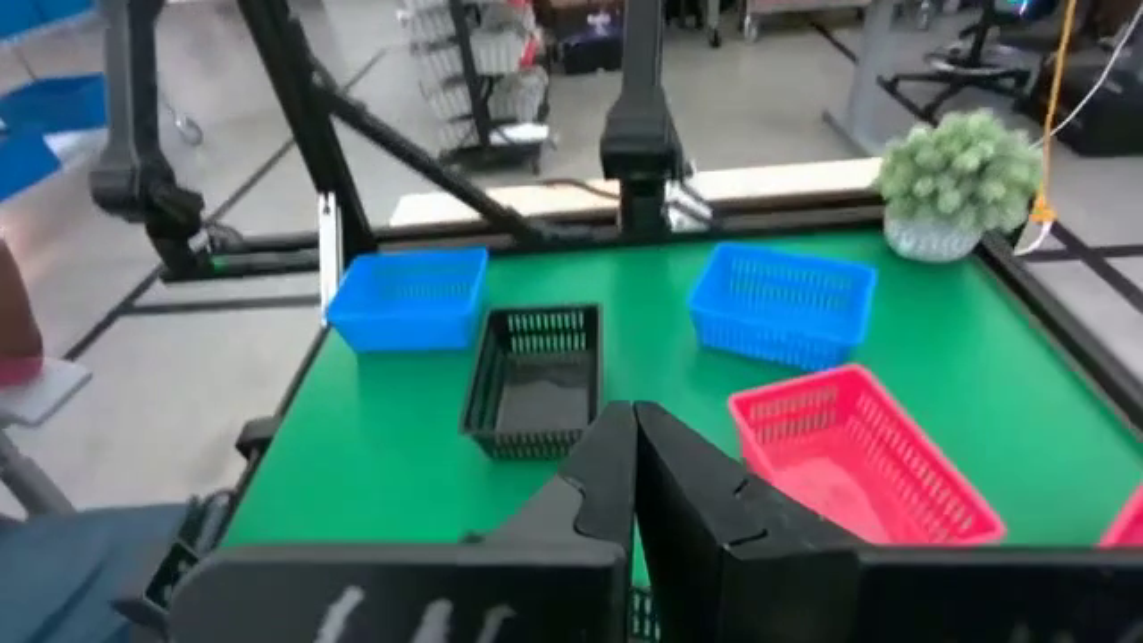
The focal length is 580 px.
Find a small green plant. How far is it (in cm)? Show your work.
Location: (961, 170)
Endpoints: (952, 222), (968, 113)
Span in the image = sqrt((968 - 952)^2 + (222 - 113)^2) = 110 px
Actual span: about 10.4 cm
Depth = focal length * actual span / span in the image = 580 * 10.4 / 110 = 54.8 cm
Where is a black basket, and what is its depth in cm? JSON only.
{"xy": [533, 390], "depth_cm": 53.0}
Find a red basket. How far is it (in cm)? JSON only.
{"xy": [834, 445], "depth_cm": 45.1}
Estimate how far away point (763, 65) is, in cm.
335.4
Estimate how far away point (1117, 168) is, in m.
2.167
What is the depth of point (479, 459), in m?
0.478
